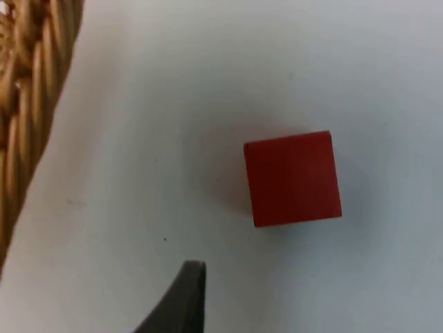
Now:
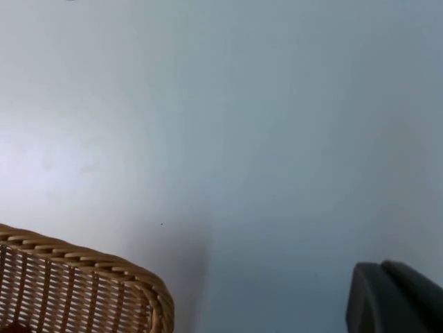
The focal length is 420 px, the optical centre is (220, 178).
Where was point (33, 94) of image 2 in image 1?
out of view
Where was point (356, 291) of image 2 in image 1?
on the gripper
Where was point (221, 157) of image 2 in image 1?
out of view
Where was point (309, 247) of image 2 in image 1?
[283, 17]
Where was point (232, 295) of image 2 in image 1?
[154, 92]
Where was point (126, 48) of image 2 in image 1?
out of view
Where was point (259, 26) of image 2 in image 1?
out of view
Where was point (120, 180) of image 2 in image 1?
out of view
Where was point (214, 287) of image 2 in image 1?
[125, 80]
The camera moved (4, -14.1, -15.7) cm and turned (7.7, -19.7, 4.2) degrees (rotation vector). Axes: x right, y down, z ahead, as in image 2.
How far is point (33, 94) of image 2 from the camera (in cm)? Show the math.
Match in image 1: out of view, so can't triangulate
Estimated depth ≈ 59.4 cm
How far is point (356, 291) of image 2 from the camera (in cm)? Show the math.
Match in image 1: it moves with the camera, so can't triangulate
Estimated depth ≈ 11.6 cm
